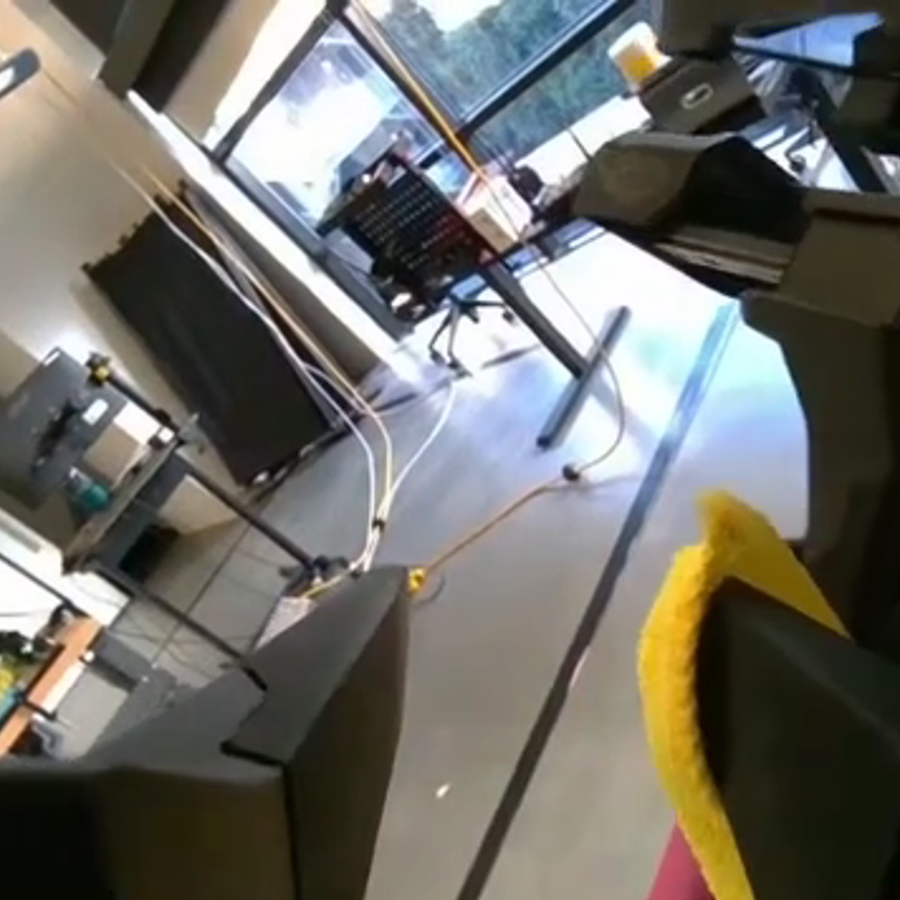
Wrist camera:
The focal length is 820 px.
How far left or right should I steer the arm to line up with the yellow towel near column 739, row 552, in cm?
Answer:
right: 2.2cm
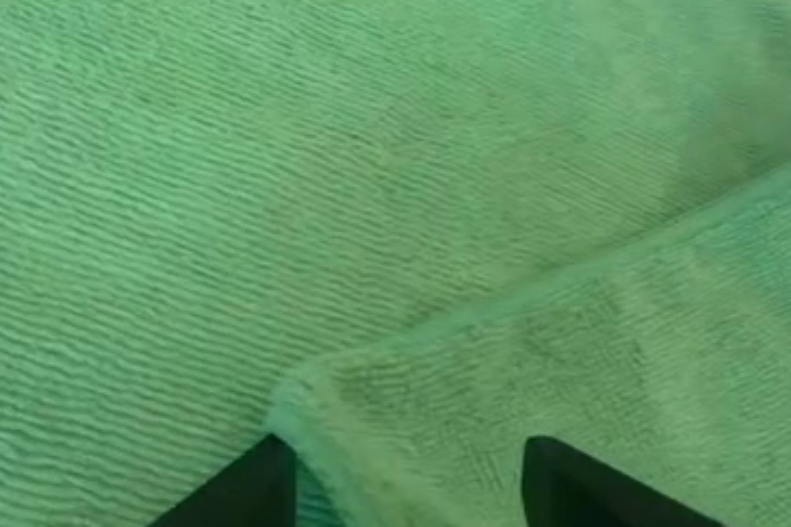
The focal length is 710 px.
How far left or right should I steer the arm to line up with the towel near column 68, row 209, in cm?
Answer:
left: 5.7cm
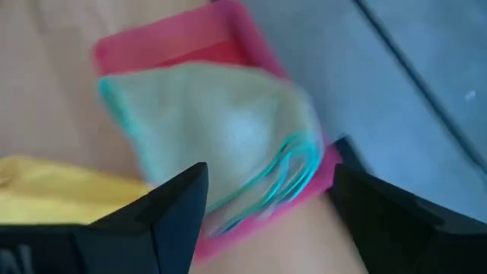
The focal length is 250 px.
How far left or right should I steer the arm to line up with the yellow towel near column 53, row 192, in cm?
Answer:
left: 22.0cm
